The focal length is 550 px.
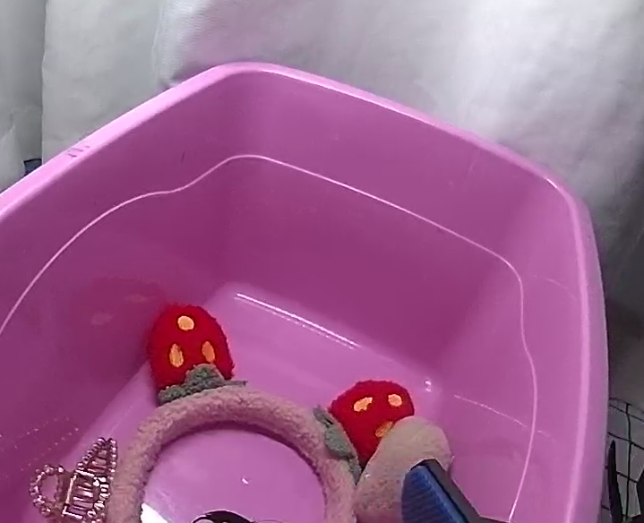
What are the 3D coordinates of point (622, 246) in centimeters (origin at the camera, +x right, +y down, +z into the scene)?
(20.5, -1.4, 33.3)

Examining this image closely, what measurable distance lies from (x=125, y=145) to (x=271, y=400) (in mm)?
180

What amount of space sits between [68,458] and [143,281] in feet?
0.393

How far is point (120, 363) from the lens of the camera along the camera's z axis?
1.066ft

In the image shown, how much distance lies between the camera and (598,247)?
0.335 metres

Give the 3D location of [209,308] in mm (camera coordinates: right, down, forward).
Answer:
(-87, 36, 418)

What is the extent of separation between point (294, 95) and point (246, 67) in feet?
0.116

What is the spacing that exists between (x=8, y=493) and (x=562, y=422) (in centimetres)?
27.1

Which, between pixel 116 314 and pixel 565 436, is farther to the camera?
pixel 116 314

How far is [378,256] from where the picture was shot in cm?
38.9

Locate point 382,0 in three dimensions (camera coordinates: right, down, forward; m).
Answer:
(0.050, -0.181, 0.354)

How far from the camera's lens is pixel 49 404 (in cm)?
26.0

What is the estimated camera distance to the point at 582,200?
320 millimetres

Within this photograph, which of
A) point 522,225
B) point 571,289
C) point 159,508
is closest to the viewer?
point 571,289

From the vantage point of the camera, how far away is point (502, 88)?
0.326 meters

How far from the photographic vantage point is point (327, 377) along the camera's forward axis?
398 mm

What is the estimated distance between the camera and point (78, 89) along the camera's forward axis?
0.421 m

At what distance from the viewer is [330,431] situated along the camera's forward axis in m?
0.321

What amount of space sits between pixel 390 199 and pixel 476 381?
0.132 metres

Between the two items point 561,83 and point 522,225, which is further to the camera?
point 522,225

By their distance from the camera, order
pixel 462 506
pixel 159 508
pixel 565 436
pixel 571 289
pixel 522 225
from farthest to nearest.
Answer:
pixel 522 225 → pixel 159 508 → pixel 571 289 → pixel 565 436 → pixel 462 506

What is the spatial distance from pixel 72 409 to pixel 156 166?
0.149 metres

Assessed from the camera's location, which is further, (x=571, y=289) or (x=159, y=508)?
(x=159, y=508)
